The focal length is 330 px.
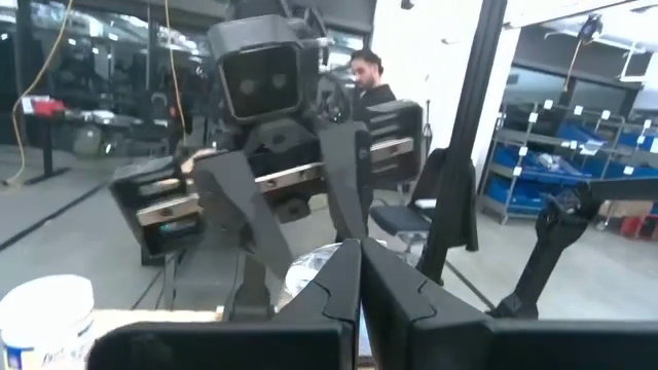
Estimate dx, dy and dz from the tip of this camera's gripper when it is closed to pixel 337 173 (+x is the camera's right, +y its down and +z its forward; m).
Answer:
(-0.007, -0.027, 0.065)

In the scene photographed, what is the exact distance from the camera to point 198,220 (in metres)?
0.200

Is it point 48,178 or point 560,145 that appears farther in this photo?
point 560,145

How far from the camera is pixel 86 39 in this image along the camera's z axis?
4.024 meters

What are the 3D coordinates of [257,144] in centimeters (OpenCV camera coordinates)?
(-4.4, -2.6, 20.0)

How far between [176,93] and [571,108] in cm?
530.0

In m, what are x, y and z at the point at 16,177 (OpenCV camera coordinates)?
(-3.471, -0.120, 3.641)

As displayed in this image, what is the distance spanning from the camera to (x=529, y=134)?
436.4 cm

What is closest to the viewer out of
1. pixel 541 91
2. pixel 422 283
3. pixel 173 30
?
pixel 422 283

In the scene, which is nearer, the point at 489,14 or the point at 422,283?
the point at 422,283

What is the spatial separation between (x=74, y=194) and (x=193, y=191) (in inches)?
166.49

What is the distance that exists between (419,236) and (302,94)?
8.126 ft

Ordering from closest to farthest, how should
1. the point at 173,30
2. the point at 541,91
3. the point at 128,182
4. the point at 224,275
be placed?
the point at 128,182 < the point at 224,275 < the point at 173,30 < the point at 541,91

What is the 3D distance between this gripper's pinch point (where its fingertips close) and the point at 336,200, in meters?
0.058

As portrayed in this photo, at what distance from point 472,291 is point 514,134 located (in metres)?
2.650

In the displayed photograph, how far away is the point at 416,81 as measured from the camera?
4.567m

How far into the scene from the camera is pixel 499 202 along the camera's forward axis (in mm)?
4495

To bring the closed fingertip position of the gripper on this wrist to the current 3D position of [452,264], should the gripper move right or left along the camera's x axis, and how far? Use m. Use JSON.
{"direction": "right", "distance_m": 1.147}

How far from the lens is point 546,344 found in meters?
0.036

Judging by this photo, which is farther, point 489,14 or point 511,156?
point 511,156

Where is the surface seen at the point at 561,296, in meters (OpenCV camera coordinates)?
(1.996, 0.938, 2.850)

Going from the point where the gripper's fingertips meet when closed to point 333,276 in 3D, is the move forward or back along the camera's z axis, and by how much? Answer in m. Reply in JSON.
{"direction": "back", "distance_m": 0.034}

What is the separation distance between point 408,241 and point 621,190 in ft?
6.690

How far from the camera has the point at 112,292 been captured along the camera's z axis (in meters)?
2.104

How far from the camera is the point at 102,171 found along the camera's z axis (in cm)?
435.8

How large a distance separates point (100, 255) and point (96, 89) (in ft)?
8.647

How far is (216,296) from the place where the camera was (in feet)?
6.652
